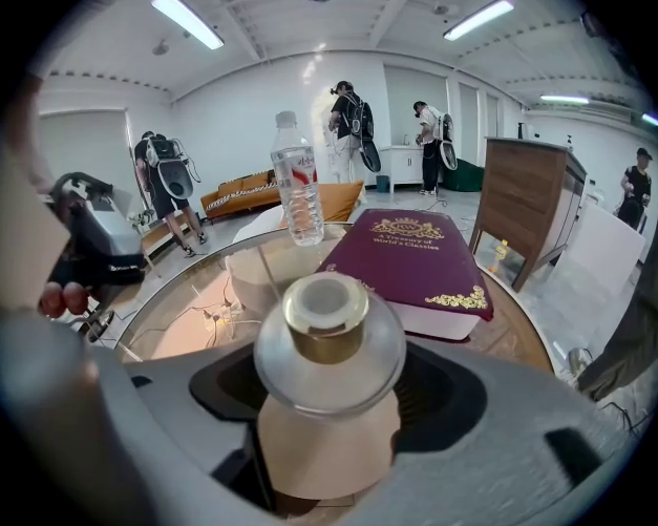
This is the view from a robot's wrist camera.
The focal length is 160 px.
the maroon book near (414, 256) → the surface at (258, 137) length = 136.4 inches
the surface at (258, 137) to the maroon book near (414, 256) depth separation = 85.1 inches
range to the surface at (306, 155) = 8.6 inches
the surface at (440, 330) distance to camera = 4.4 inches
